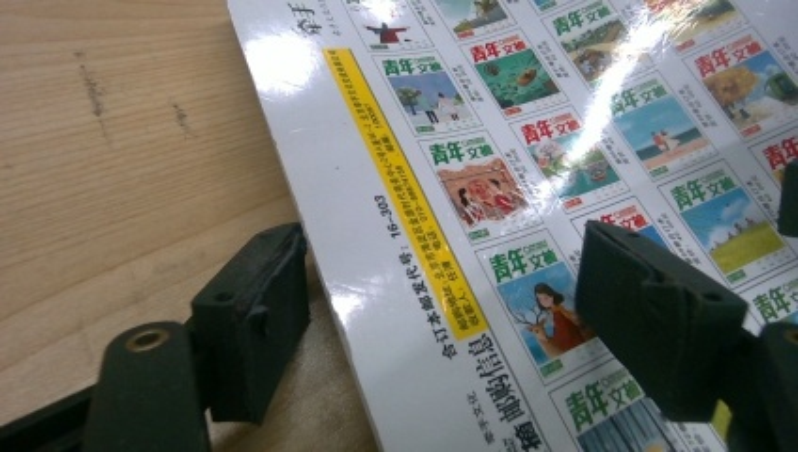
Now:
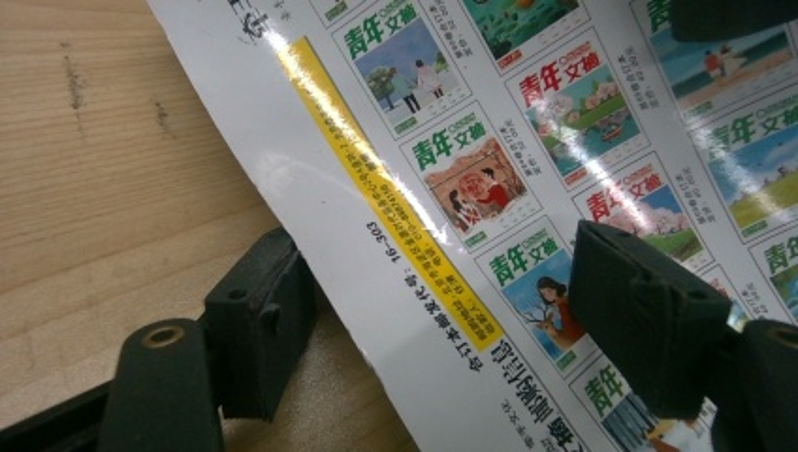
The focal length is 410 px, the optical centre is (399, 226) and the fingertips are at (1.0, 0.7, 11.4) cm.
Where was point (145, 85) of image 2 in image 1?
[161, 88]
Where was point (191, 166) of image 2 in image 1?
[214, 164]
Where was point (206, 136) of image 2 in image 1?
[225, 134]
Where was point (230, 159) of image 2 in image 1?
[251, 154]
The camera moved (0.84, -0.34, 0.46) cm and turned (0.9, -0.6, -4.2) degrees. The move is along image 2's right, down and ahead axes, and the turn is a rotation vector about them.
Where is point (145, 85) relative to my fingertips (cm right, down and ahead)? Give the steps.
Same point in image 1: (161, 88)
Lens distortion: small
With the camera's turn undone = (161, 88) rotated by (-0.9, 0.6, 4.2) degrees = (178, 79)
Disparity in x = 178 − 145 = 33 px
Pixels from centre = 178 − 399 = -221 px
Depth = (focal length × move right − pixels from centre × move ahead) ÷ disparity = (410 × 0.84 − (-221) × 0.46) ÷ 33 = (344.4 − (-101.66)) ÷ 33 = 446.06 ÷ 33 = 13.5 cm
Right of the camera = (x − centre x) × depth ÷ focal length = (145 − 399) × 13.5 ÷ 410 = -8.4 cm
Down from the camera = (y − centre y) × depth ÷ focal length = (85 − 226) × 13.5 ÷ 410 = -4.6 cm
Offset = (right, down, depth) − fingertips = (-8.4, -4.6, 13.5) − (1.0, 0.7, 11.4) = (-9.4, -5.3, 2.1) cm
Between the fingers? no
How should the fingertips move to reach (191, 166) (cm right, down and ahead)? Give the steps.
Same point in image 1: (214, 164)
Lens distortion: small
With the camera's turn undone = (214, 164) rotated by (-0.9, 0.6, 4.2) degrees = (224, 158)
Disparity in x = 224 − 191 = 33 px
Pixels from centre = 224 − 399 = -175 px
Depth = (focal length × move right − pixels from centre × move ahead) ÷ disparity = (410 × 0.84 − (-175) × 0.46) ÷ 33 = (344.4 − (-80.5)) ÷ 33 = 424.9 ÷ 33 = 12.9 cm
Right of the camera = (x − centre x) × depth ÷ focal length = (191 − 399) × 12.9 ÷ 410 = -6.5 cm
Down from the camera = (y − centre y) × depth ÷ focal length = (166 − 226) × 12.9 ÷ 410 = -1.9 cm
Offset = (right, down, depth) − fingertips = (-6.5, -1.9, 12.9) − (1.0, 0.7, 11.4) = (-7.5, -2.6, 1.5) cm
Between the fingers? no
